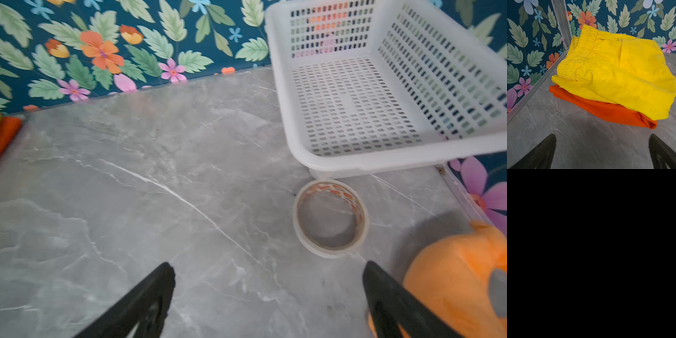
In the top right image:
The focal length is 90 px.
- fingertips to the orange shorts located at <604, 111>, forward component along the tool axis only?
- 9.8 cm.
